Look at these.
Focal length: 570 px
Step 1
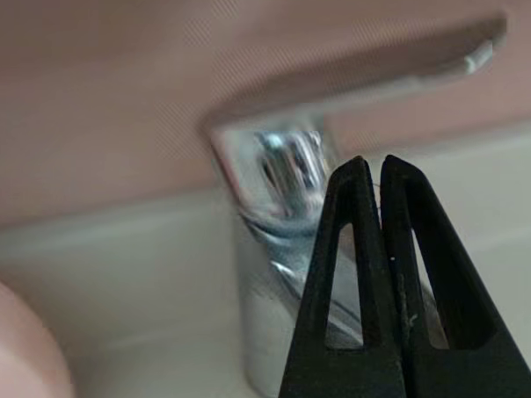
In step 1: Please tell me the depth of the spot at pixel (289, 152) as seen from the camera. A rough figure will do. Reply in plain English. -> It's about 7 in away.
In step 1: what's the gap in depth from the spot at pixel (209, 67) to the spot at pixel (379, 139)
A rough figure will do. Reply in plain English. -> My estimate is 2 in.
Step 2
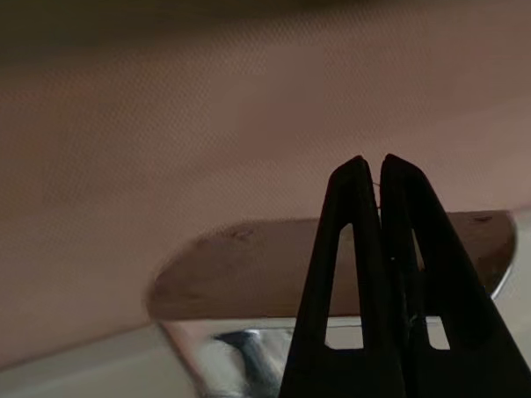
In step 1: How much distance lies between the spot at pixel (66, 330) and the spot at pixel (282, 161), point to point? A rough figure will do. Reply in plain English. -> roughly 7 in
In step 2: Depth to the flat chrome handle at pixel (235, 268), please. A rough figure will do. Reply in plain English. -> Depth: 6 in.
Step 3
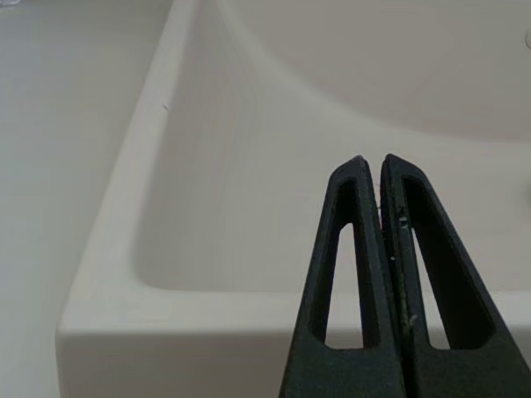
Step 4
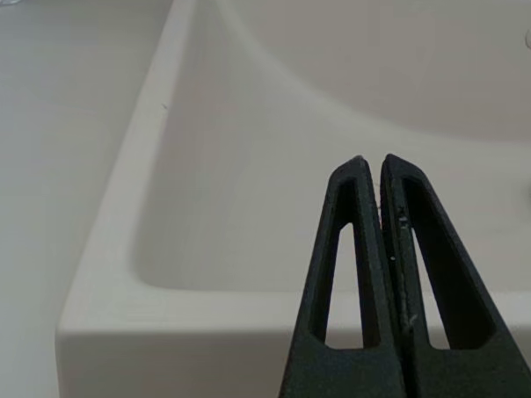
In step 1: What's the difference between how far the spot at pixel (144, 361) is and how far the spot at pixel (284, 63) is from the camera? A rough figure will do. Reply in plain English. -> Roughly 2 in.
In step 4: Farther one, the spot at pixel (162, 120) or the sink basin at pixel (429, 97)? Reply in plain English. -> The sink basin at pixel (429, 97) is deeper.
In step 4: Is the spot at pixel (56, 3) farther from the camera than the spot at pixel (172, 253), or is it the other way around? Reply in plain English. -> My answer is the spot at pixel (56, 3).
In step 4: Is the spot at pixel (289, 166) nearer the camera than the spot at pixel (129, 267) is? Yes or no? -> No.
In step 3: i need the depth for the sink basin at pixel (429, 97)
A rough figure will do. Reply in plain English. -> Approximately 18 in.
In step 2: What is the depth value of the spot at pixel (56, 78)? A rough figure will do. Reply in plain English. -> Approximately 7 in.
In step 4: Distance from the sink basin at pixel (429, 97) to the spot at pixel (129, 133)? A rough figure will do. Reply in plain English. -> My estimate is 12 in.
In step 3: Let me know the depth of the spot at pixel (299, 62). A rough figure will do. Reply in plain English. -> Roughly 17 in from the viewpoint.
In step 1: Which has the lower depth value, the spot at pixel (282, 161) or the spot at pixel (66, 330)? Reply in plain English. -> The spot at pixel (282, 161), I think.
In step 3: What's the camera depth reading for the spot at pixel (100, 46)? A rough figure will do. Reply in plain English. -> Maybe 17 in.
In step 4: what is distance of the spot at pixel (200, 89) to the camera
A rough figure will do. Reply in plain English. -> The spot at pixel (200, 89) sits about 12 in away.
